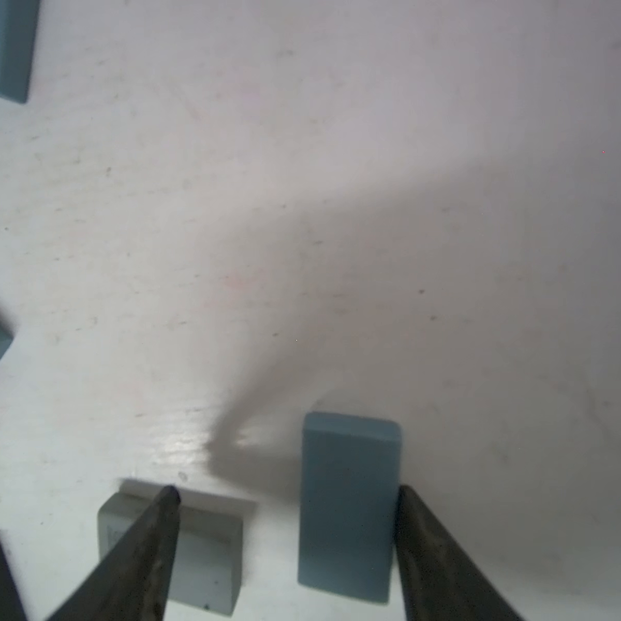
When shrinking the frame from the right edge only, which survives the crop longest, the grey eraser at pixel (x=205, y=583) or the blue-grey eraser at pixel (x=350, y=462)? The grey eraser
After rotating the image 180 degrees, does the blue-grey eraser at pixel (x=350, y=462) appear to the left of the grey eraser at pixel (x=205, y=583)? Yes
